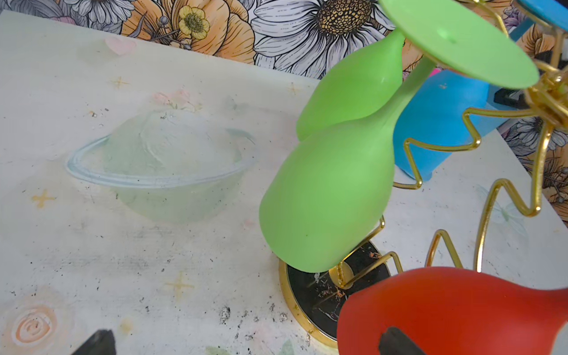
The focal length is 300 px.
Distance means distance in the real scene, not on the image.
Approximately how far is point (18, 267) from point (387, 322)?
341 millimetres

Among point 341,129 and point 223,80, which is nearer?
point 341,129

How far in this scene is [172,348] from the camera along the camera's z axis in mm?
294

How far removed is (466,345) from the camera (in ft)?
0.511

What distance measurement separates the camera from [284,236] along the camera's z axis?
0.721 feet

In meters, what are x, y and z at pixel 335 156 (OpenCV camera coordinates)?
(0.029, -0.012, 0.186)

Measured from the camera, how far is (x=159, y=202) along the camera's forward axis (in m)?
0.373

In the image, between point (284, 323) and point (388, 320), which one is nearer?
point (388, 320)

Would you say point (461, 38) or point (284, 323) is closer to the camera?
point (461, 38)

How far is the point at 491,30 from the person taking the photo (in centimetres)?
16.1

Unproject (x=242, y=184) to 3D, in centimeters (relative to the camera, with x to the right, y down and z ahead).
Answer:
(-6.5, 0.9, 44.0)

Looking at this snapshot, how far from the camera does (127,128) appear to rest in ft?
1.366

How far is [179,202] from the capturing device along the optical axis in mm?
384

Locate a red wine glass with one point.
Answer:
[447,336]

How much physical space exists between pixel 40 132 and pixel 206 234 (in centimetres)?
25.3

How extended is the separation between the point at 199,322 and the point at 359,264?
0.218 m

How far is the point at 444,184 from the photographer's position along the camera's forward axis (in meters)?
0.627

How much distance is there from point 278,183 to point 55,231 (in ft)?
0.879
